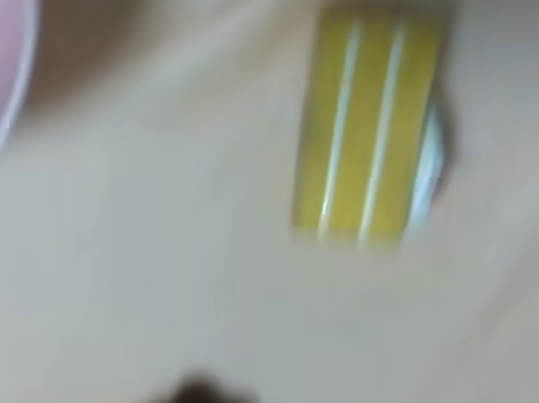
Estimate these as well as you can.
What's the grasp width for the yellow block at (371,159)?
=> Somewhere near 40 millimetres.
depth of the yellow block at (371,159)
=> Close to 258 millimetres.
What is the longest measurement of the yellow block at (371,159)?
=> Around 69 millimetres, longest side.
